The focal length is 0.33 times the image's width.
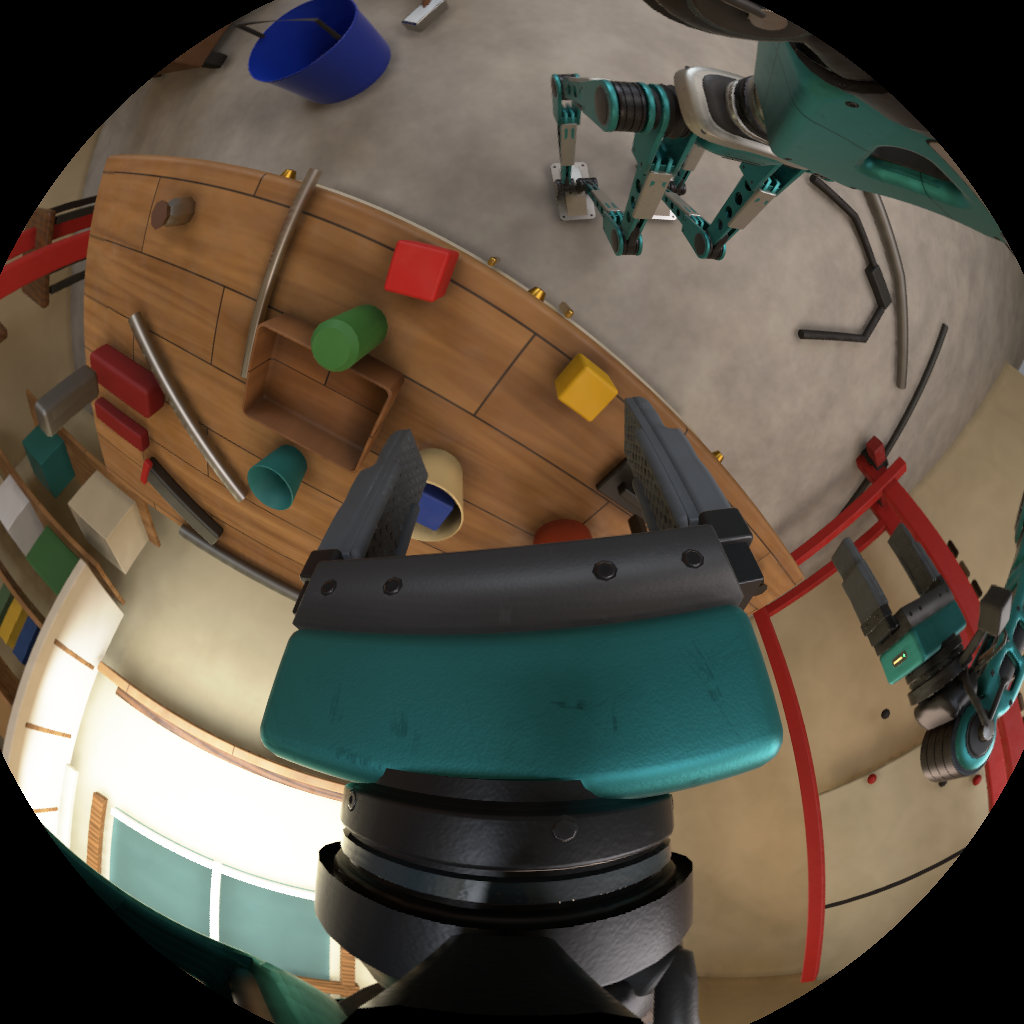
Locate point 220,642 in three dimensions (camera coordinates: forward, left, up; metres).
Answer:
(1.289, 1.606, -0.719)

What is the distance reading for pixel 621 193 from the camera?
2.303 ft

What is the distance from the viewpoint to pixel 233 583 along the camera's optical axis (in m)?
1.528

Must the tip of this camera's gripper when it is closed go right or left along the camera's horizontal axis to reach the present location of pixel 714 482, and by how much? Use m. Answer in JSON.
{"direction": "right", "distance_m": 0.056}

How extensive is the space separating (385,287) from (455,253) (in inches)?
2.76

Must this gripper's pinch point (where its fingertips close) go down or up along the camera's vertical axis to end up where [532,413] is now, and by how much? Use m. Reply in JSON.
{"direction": "up", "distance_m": 0.080}

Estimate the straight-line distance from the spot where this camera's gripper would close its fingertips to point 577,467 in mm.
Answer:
293

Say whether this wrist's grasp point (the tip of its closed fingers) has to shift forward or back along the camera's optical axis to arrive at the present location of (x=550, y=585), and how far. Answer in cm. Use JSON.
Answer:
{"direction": "back", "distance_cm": 8.8}

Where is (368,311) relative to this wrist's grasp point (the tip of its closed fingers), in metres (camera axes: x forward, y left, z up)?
(0.127, 0.146, 0.166)

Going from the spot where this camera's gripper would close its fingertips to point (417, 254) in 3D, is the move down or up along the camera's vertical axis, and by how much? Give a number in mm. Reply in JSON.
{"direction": "up", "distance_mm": 183}

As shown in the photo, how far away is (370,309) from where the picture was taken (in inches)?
11.08

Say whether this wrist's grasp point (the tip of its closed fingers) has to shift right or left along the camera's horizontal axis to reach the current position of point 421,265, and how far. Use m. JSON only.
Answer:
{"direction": "left", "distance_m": 0.080}

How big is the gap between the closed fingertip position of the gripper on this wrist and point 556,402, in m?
0.242

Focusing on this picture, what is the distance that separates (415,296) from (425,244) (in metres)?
0.051

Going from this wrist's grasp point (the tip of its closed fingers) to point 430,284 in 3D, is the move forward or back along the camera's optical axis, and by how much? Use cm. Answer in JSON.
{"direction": "forward", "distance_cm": 9.1}

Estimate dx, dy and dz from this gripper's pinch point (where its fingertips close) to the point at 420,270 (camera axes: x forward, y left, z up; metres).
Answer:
(0.082, 0.081, 0.172)

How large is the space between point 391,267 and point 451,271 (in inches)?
2.35

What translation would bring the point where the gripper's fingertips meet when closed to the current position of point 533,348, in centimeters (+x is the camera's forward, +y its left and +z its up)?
(17.8, -1.9, 13.7)

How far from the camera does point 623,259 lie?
2.839 ft

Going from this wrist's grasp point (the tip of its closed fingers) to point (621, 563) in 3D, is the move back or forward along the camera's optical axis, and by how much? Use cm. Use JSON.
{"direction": "back", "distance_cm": 8.8}
